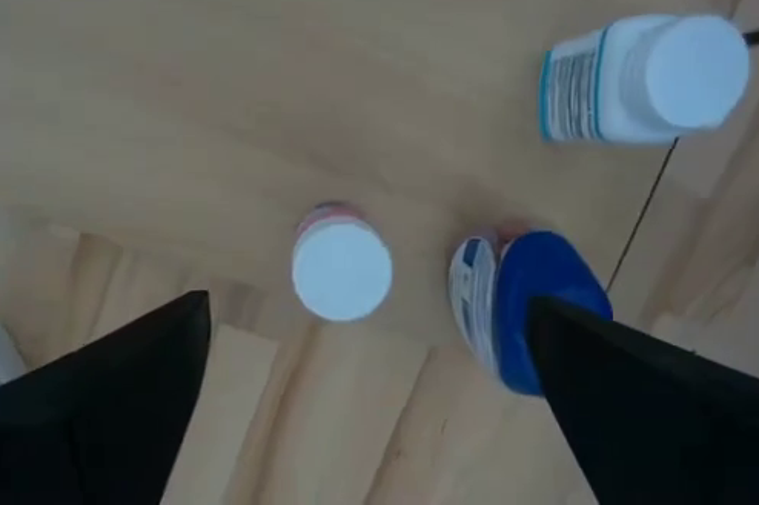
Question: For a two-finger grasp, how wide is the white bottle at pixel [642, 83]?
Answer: approximately 4.8 cm

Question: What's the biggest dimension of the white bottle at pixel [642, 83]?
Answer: approximately 8.6 cm

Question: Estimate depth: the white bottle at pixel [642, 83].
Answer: approximately 17.7 cm

